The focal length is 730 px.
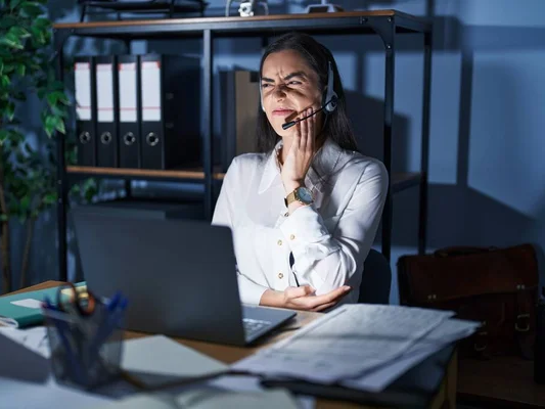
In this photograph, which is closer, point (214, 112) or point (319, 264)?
point (319, 264)

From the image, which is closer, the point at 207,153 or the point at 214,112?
the point at 207,153

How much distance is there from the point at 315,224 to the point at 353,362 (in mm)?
754

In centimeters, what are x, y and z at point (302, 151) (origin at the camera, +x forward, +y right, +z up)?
(180, 7, 13)

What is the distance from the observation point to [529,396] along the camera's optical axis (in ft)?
6.37

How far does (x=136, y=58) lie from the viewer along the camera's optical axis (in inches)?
93.3

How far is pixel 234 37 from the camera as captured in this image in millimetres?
2590

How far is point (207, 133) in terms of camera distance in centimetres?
224

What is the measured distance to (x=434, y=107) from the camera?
93.8 inches

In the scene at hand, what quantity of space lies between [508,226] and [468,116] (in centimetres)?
37

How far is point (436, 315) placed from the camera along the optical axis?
1.08 meters

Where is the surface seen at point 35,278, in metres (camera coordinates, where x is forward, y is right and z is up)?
(3.08, -1.00, -0.31)

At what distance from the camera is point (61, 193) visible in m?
2.49

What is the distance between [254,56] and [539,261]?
1.18 meters

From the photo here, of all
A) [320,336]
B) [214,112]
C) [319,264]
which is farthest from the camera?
[214,112]

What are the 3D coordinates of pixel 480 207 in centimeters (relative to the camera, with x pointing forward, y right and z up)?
(237, 67, -1)

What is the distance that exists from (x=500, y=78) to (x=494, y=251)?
539 millimetres

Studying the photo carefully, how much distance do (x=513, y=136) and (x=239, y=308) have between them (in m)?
1.53

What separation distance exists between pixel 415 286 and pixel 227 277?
1250 millimetres

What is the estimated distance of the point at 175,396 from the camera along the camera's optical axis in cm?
80

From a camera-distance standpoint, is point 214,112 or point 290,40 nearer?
point 290,40

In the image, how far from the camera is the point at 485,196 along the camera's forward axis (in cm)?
236

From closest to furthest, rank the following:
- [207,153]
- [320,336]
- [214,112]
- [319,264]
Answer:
[320,336]
[319,264]
[207,153]
[214,112]
